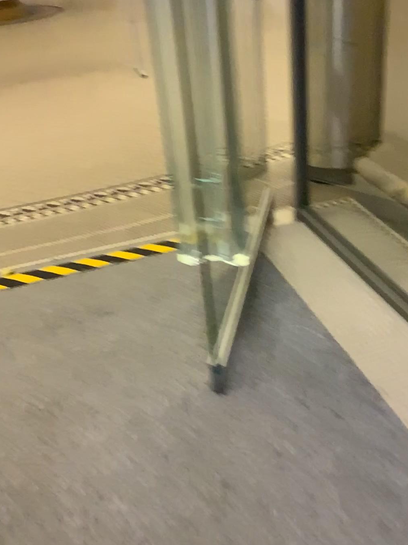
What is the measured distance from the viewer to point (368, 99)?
2.85 meters

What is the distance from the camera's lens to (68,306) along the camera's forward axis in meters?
2.48

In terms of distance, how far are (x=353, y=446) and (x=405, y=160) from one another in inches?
55.9

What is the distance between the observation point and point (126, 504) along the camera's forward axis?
1.66 m

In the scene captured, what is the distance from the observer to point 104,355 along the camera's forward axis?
2200 mm

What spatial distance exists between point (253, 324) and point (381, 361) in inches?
17.9

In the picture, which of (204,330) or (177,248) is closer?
(204,330)

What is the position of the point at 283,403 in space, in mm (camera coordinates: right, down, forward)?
(234, 382, 1905)

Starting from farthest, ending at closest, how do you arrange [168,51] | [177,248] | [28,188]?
[28,188] → [177,248] → [168,51]

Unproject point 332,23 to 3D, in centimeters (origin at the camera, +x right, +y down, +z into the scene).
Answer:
(59, -114, 287)

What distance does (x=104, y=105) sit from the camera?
16.0 feet

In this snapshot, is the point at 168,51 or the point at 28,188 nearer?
the point at 168,51

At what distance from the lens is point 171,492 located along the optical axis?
1.68 m

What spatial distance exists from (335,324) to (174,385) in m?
0.60

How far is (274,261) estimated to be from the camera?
264 cm

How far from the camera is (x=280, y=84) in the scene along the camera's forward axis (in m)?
2.96

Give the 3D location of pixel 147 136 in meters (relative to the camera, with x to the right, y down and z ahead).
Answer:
(-0.37, -0.88, 4.14)

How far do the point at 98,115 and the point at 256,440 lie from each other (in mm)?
3422

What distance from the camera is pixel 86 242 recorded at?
116 inches

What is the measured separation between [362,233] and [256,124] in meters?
0.77

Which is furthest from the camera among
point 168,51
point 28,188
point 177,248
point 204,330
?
point 28,188

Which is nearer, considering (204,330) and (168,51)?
(168,51)

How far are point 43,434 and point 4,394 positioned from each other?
25 centimetres
